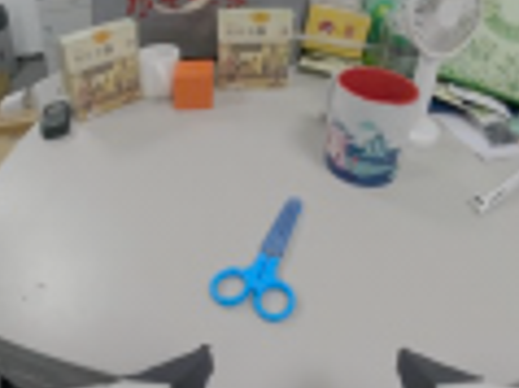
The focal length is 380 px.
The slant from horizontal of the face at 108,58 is 89 deg.
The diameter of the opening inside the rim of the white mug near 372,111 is 7.7 cm.
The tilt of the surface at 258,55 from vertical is 1 deg.
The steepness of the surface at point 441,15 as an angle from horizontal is 90 deg.
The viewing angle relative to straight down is 48 deg.
